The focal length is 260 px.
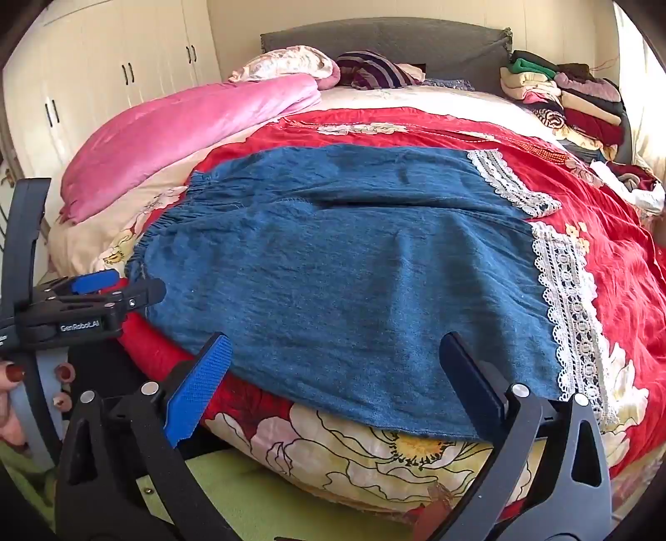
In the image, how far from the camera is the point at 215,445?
0.536 feet

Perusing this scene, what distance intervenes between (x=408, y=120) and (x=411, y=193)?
44.5 cm

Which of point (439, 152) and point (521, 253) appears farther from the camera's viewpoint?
point (439, 152)

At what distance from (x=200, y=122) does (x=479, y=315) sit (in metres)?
0.825

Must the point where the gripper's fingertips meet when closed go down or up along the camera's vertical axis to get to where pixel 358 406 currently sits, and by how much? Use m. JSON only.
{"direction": "down", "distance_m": 0.049}

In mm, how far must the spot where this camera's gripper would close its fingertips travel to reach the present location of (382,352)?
45

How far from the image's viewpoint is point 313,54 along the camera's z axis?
1104 mm

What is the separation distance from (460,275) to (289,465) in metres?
0.193

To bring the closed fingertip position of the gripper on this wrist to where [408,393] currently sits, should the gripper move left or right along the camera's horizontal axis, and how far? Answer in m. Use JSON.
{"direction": "right", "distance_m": 0.045}

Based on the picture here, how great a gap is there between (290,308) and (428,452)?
144 millimetres

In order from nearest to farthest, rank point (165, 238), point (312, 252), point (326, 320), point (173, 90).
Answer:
1. point (326, 320)
2. point (312, 252)
3. point (165, 238)
4. point (173, 90)

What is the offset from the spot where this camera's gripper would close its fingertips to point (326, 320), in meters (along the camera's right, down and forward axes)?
(-0.005, 0.003, 0.052)

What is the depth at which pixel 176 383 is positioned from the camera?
67mm

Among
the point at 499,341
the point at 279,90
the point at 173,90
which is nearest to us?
the point at 499,341

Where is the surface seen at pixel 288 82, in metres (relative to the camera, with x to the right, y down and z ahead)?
(-0.174, -0.717, 0.803)

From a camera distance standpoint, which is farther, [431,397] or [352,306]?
[352,306]

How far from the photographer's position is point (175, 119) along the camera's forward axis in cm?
56.9

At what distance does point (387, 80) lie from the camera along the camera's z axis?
3.989ft

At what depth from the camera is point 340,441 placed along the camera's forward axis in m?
0.136

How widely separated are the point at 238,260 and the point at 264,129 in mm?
485

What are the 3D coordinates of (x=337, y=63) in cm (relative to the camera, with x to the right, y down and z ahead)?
(3.4, -136.6, 133.3)

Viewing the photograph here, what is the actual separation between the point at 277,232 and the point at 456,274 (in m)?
0.167

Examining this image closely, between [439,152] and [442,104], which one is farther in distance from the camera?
[442,104]

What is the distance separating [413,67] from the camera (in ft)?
4.579

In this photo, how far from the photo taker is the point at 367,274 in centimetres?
20.2

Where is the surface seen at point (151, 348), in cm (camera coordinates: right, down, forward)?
(-17.2, 7.8, 19.0)

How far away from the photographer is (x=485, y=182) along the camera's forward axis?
310 millimetres
